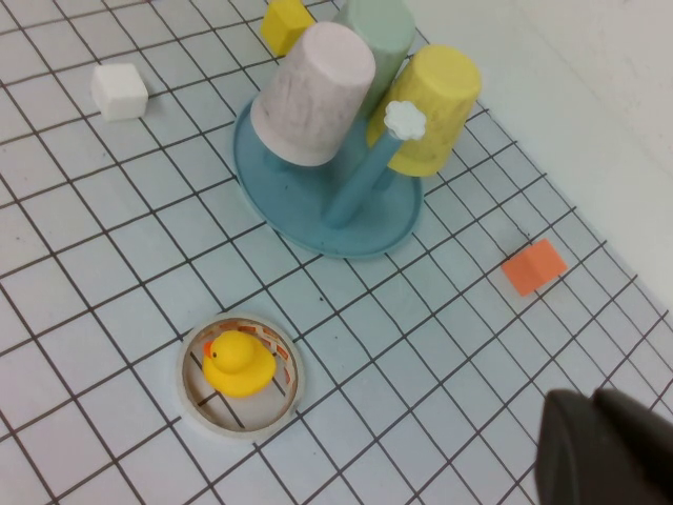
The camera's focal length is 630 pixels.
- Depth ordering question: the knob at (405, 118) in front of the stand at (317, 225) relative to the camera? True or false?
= True
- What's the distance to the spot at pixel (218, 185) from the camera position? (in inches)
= 21.0
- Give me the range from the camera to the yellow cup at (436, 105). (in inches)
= 19.0
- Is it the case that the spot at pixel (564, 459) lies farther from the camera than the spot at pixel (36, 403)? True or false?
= False
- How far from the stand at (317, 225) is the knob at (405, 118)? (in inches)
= 5.4
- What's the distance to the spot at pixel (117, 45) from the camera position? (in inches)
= 21.9
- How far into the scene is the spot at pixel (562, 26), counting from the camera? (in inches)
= 24.9
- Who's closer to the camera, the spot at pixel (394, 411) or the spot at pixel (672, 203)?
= spot at pixel (394, 411)
